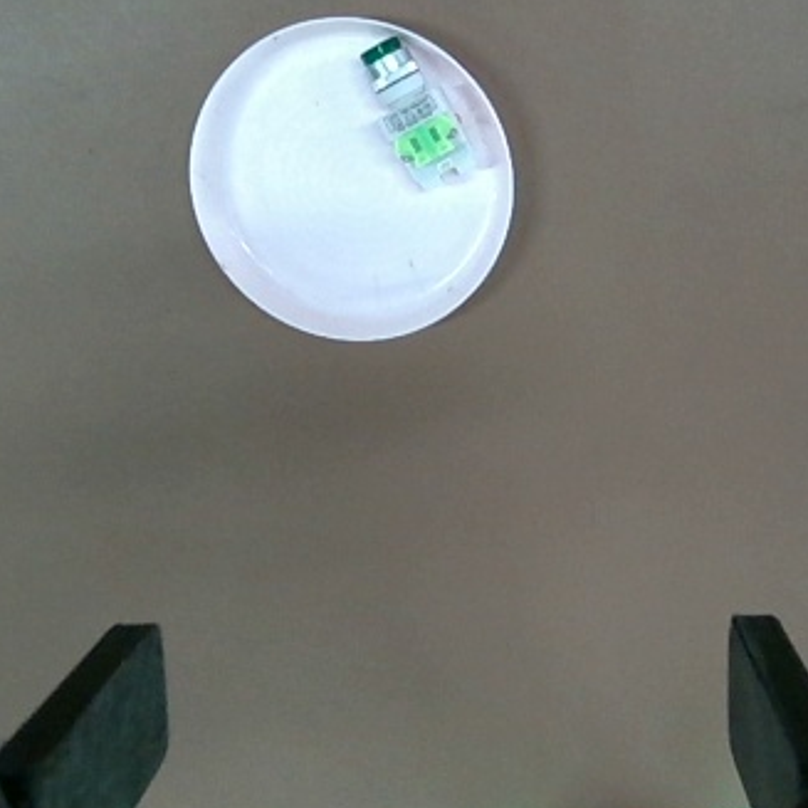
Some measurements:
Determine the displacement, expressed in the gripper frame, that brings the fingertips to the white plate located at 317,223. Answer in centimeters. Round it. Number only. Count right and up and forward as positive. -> [-11, +6, +40]
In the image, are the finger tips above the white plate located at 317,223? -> no
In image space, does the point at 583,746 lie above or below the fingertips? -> below
